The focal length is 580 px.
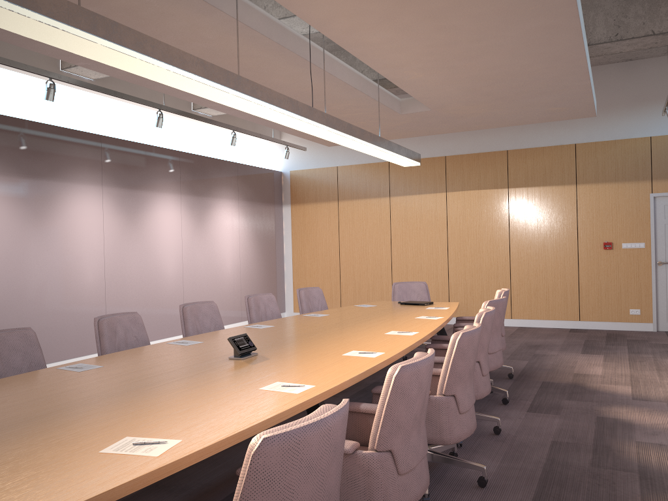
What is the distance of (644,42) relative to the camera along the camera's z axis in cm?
680

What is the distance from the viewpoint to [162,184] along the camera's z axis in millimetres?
8807

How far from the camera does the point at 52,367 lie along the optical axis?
355cm

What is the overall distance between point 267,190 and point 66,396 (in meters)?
8.86

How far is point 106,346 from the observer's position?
441 centimetres

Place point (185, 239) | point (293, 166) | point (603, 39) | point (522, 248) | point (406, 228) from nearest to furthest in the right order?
point (603, 39) < point (185, 239) < point (522, 248) < point (406, 228) < point (293, 166)

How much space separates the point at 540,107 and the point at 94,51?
227 inches

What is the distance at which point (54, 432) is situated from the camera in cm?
226

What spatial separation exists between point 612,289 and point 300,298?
17.7ft

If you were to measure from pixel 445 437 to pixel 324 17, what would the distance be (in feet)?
9.68

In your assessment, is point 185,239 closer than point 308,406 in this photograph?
No

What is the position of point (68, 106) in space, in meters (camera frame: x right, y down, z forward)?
(-3.54, -1.93, 7.71)

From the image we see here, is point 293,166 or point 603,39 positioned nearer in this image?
point 603,39

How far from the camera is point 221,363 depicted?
3.53 metres

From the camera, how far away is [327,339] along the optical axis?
436 centimetres

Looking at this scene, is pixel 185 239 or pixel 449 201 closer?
pixel 185 239

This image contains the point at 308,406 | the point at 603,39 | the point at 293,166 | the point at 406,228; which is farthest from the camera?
the point at 293,166

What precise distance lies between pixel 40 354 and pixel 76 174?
4081 mm

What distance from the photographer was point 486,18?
14.0 feet

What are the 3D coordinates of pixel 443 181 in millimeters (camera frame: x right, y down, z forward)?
(1977, -1257, 10468)

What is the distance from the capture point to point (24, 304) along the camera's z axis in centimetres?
673

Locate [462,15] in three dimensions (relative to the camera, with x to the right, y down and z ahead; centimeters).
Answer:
(93, -170, 419)

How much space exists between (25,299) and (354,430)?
17.3 ft
